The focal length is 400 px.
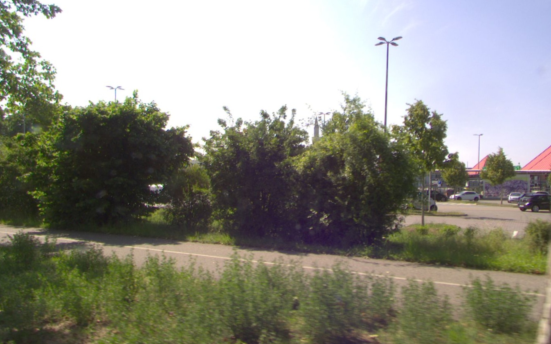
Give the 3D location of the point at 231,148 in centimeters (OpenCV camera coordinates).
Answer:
(-136, -69, 1245)

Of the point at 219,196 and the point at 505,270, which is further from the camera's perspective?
the point at 219,196

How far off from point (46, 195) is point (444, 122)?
17087 mm

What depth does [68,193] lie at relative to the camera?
15642mm

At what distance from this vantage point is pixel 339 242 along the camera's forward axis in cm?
1074

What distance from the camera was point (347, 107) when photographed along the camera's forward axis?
35.8 ft

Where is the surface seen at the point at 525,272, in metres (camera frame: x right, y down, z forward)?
(4.72, 1.83, 7.41)

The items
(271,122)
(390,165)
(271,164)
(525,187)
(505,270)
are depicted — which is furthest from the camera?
(525,187)

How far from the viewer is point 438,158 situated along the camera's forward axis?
17172 millimetres

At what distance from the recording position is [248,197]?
12884 millimetres

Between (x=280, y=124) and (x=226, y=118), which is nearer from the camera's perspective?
(x=280, y=124)

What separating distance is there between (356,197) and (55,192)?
1174 cm

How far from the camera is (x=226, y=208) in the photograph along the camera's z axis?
12.8 meters

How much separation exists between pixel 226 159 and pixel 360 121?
4.24 metres

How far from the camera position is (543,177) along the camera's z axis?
68073mm

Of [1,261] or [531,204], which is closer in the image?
[1,261]

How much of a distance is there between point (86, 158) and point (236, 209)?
23.8 ft

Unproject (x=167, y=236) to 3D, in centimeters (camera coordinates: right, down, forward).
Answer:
(-346, 200, 1285)

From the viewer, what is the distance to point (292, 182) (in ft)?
38.0

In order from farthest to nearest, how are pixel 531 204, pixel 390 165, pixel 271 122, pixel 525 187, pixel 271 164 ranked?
pixel 525 187
pixel 531 204
pixel 271 122
pixel 271 164
pixel 390 165

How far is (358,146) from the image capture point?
10.1m

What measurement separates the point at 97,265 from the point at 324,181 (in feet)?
19.9

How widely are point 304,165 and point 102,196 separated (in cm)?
955
